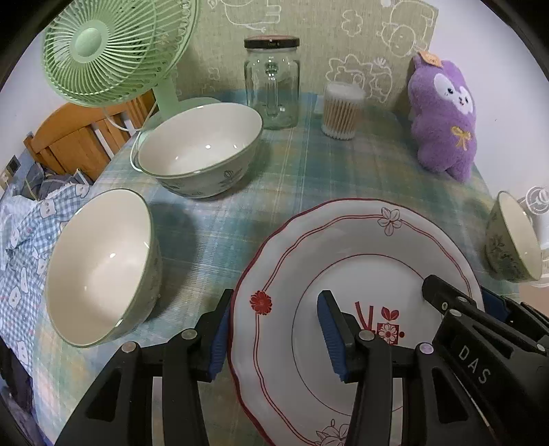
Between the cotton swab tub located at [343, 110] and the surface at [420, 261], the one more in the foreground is the surface at [420, 261].
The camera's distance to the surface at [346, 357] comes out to 67 mm.
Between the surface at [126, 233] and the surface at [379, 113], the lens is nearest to the surface at [126, 233].
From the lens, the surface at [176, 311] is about 157 mm away.
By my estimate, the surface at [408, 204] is 212 mm from the camera.
